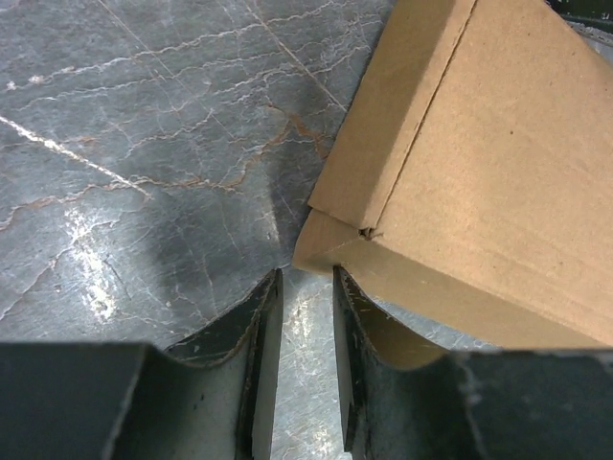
Based on this photo, what's the distance between the surface at <66, 162> and the surface at <562, 73>?
17.4 centimeters
what's the real distance the surface at <137, 431> to the surface at <209, 50>
13.6 centimeters
Who's closer to the camera, the surface at <135, 28> or the surface at <137, 431>?
the surface at <137, 431>
i need the depth for the surface at <66, 162>
12.5 centimeters
The surface at <450, 287> — depth?
13.4 centimeters
depth of the surface at <209, 50>
13.7 centimeters
